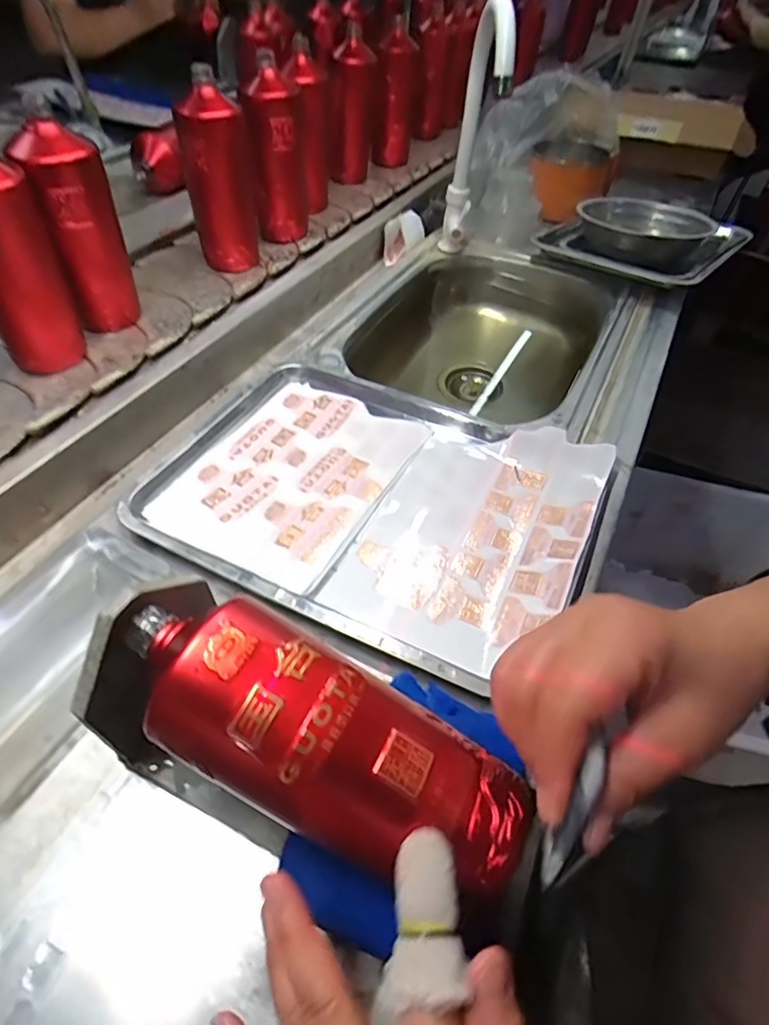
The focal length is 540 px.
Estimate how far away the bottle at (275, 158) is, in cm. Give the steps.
Edge pixels: (264, 49), (283, 244)
Real span ≈ 26.6 cm
Apparent span = sqrt((283 - 264)^2 + (244 - 49)^2) = 196 px
Distance = focal length * real span / apparent span = 540 * 26.6 / 196 = 73.3 cm
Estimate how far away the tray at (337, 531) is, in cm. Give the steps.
Edge pixels: (214, 421), (577, 586)
Real span ≈ 36.4 cm
Apparent span = sqrt((577 - 214)^2 + (586 - 421)^2) = 399 px
Distance = focal length * real span / apparent span = 540 * 36.4 / 399 = 49.3 cm
